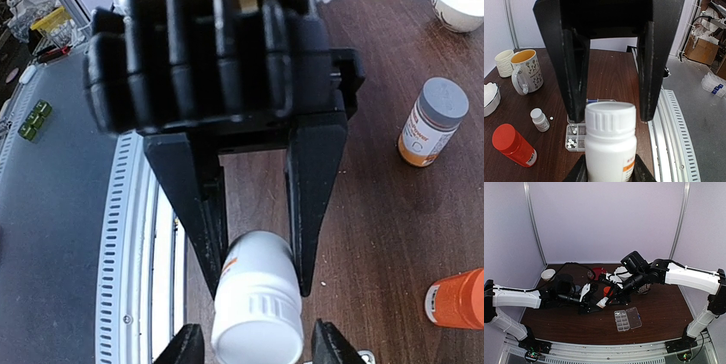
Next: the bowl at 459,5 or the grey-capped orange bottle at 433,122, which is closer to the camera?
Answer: the grey-capped orange bottle
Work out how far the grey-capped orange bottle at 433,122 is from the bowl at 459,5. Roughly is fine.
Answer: about 38 cm
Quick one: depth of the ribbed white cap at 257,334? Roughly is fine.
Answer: about 8 cm
